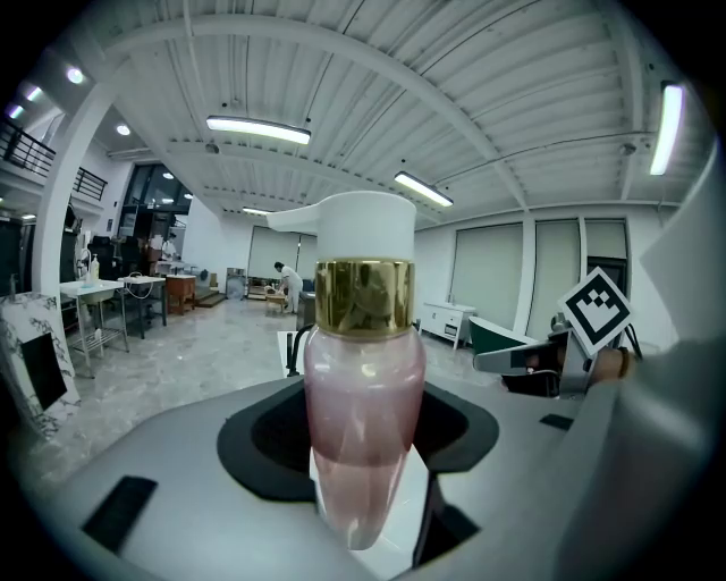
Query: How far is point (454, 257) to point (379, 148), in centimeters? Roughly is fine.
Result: 294 cm
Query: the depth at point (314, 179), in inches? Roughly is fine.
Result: 120 in
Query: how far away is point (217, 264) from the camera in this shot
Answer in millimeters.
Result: 4593 mm
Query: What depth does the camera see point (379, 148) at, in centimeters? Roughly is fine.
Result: 198 cm
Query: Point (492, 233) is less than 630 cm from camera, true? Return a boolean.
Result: True
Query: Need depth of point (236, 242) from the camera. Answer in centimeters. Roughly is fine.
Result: 477 cm
